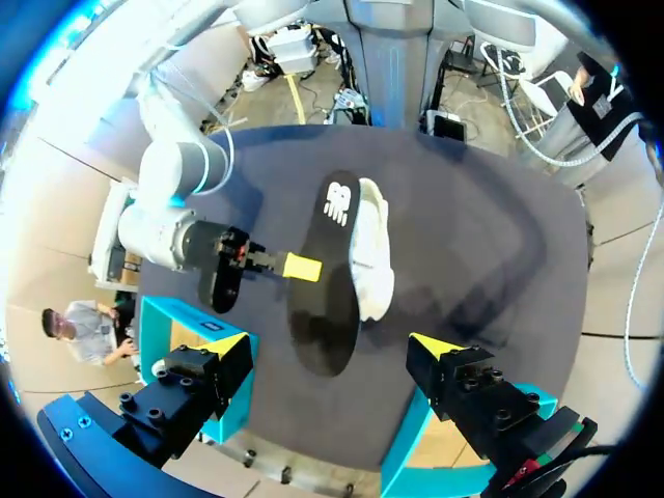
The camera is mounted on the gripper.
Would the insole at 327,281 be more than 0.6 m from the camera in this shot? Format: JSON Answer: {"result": false}
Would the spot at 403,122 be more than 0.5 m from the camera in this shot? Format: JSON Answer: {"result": true}
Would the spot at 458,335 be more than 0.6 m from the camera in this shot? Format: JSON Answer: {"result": false}
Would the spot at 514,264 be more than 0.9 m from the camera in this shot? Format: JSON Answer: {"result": false}
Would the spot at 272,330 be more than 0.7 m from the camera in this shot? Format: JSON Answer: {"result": false}
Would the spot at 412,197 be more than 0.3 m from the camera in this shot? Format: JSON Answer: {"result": true}
